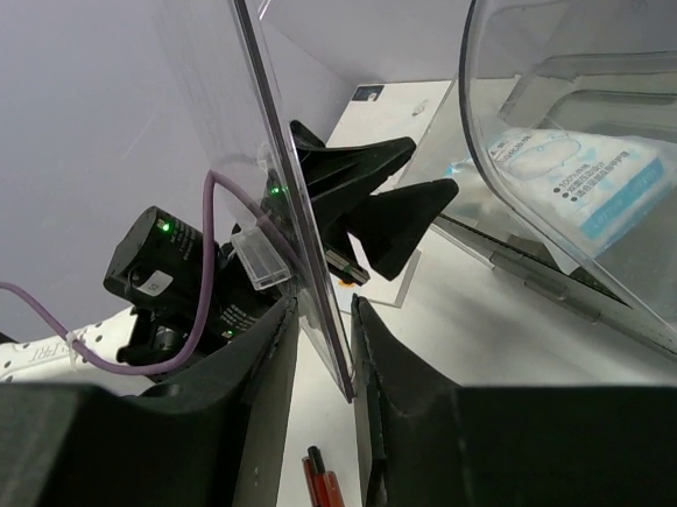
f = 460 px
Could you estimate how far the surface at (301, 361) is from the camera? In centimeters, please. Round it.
~69 cm
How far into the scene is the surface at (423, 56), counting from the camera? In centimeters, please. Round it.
~68 cm
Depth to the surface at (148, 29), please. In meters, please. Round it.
~0.81 m
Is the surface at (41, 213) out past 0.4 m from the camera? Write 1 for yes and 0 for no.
1
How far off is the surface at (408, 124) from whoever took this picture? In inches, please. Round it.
~29 in
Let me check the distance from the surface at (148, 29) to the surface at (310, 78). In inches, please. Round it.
~12 in
